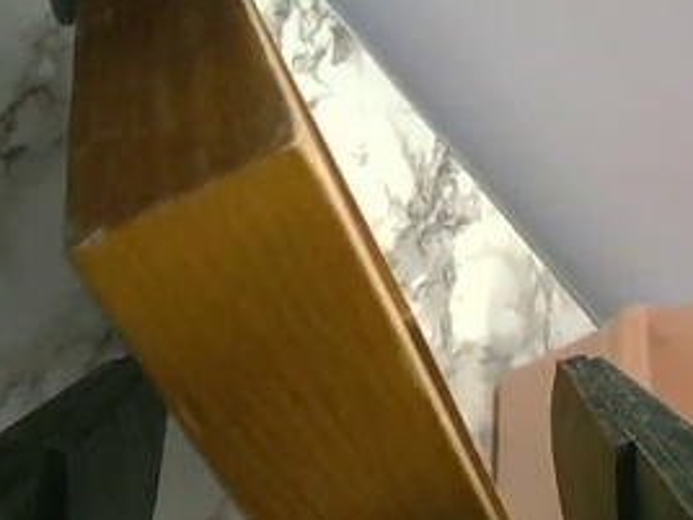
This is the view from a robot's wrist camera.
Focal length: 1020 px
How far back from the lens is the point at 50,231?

456 mm

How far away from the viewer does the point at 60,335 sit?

443 mm

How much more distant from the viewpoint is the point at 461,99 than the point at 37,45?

296 mm

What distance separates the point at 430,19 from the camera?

741 mm

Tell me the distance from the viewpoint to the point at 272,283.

80 mm

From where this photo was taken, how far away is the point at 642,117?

756 mm

